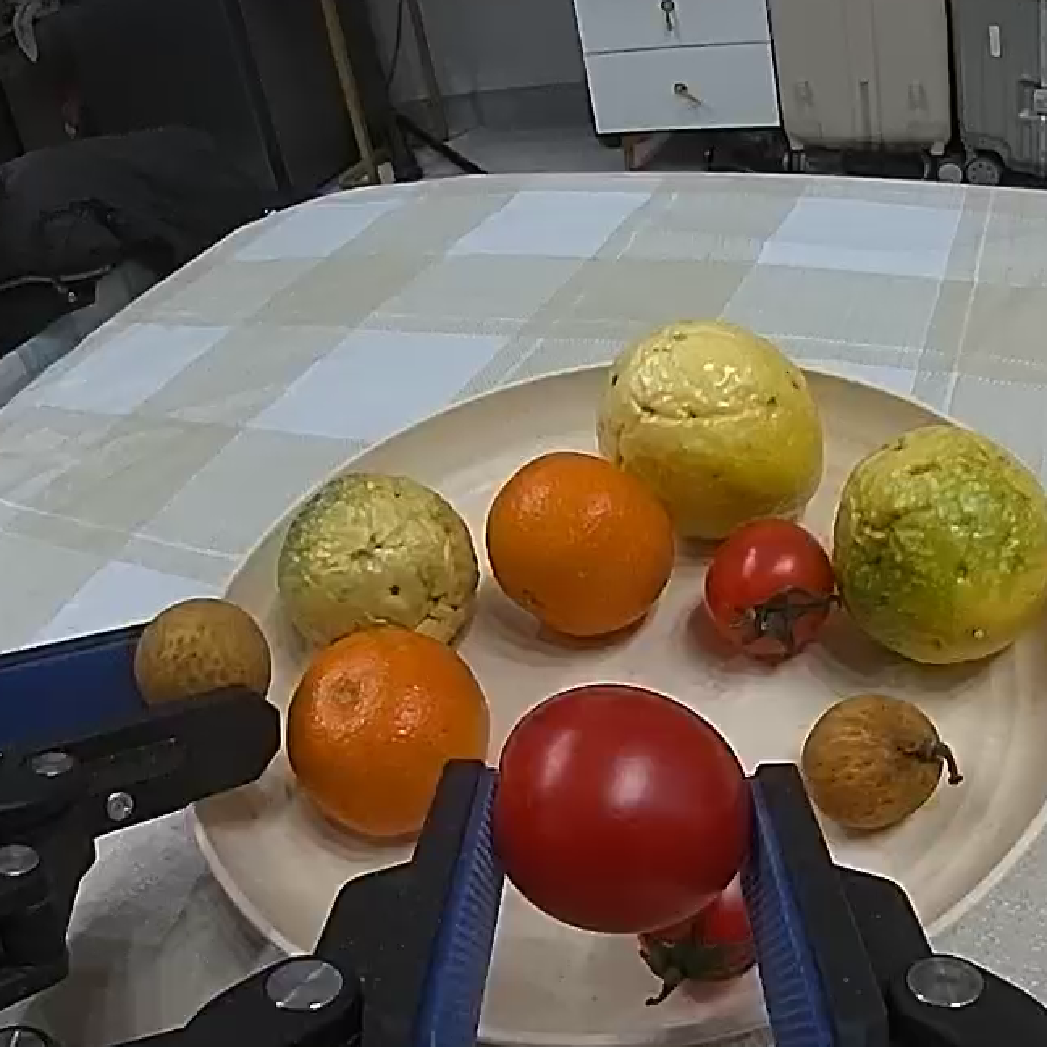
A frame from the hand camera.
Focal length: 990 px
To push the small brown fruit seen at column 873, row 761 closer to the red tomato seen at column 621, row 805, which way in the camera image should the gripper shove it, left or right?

left

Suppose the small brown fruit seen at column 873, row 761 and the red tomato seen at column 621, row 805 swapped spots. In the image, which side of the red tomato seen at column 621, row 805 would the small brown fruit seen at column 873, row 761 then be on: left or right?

left

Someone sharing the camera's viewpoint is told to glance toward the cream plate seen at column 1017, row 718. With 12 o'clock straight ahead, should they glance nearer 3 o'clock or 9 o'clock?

3 o'clock

